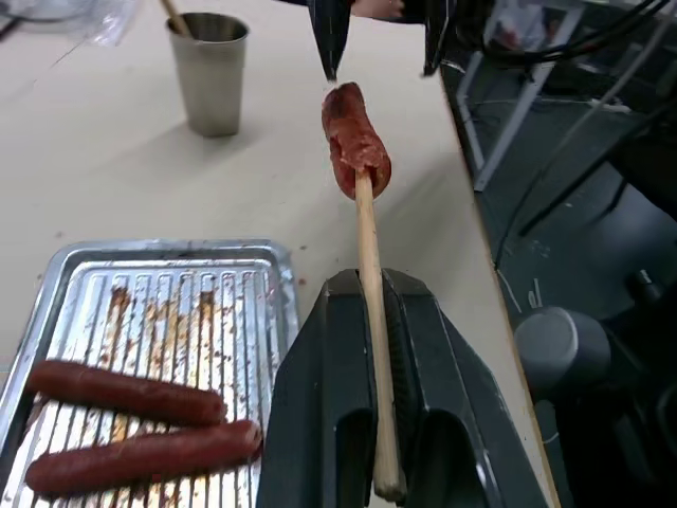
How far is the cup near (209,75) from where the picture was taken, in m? 0.316
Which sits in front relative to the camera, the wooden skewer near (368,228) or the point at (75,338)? wooden skewer near (368,228)
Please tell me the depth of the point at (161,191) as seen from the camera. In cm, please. 30.3
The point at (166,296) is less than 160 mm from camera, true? no
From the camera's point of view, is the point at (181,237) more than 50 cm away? no
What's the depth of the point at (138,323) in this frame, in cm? 22.2
